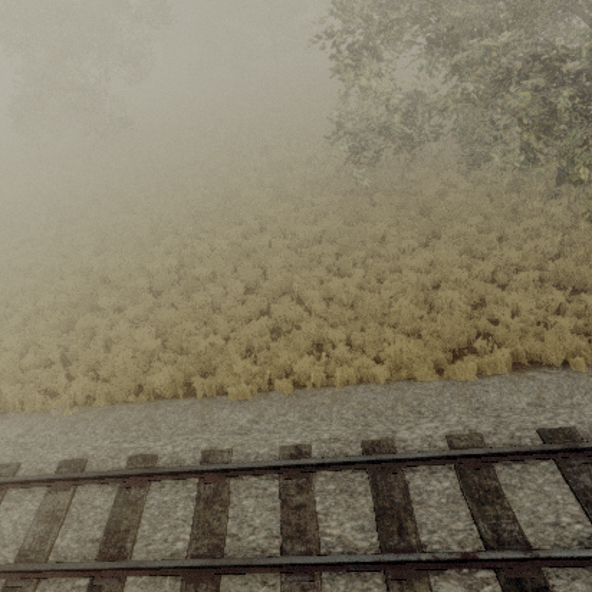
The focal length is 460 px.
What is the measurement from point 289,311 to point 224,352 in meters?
2.11

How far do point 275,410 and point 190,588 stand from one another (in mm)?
3469

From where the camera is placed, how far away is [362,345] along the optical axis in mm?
11013

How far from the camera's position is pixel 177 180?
2148cm

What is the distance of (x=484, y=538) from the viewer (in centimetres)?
660

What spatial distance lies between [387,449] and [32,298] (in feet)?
38.4

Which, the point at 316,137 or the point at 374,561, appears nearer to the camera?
the point at 374,561

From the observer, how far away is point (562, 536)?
661 centimetres

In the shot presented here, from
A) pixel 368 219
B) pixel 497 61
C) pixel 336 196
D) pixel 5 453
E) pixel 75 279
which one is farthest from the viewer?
pixel 336 196

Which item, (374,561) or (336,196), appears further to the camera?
(336,196)

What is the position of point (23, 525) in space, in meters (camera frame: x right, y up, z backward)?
(-4.59, -3.86, -7.30)

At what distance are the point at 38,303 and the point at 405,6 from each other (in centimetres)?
1411

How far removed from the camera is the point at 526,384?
29.7 ft

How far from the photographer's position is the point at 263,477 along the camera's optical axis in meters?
7.69

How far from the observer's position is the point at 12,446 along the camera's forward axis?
8.93 metres

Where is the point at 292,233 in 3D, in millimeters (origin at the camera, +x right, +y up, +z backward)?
(-199, 2196, -16174)

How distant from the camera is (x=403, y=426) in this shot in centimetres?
835

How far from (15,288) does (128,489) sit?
34.5 feet

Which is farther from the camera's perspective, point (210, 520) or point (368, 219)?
point (368, 219)

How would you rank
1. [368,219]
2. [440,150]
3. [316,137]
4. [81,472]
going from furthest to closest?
[316,137] > [440,150] > [368,219] > [81,472]

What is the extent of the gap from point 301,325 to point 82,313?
6.73 m

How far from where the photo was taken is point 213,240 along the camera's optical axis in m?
16.1

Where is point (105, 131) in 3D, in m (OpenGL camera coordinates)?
(-12.60, 10.85, -28.83)
